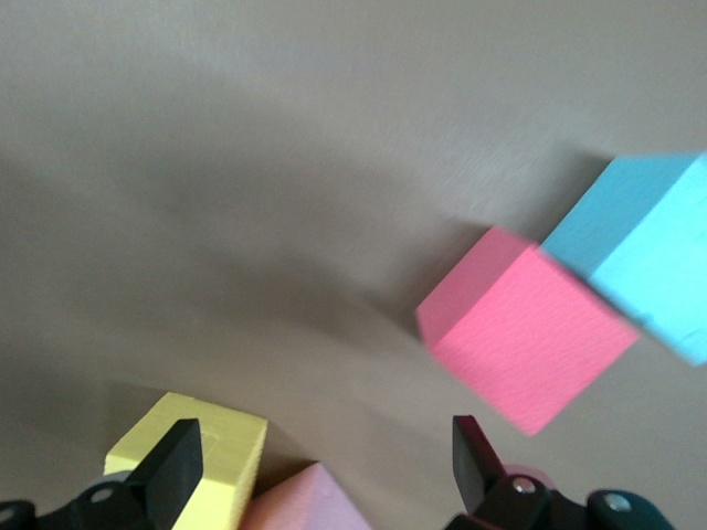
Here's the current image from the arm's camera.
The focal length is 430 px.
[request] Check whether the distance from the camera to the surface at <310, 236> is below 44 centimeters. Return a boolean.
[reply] true
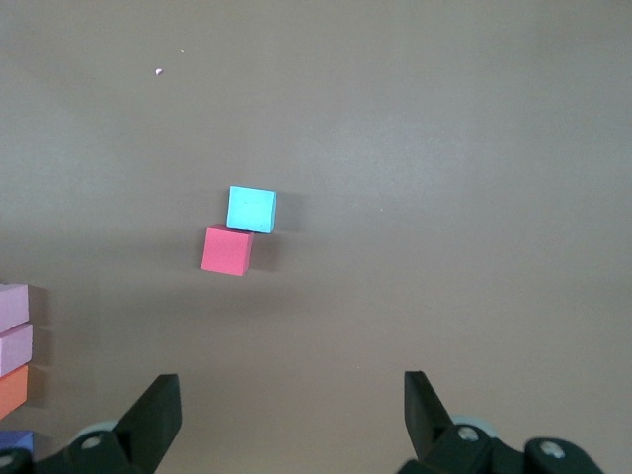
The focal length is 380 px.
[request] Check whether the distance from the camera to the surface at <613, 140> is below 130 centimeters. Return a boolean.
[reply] true
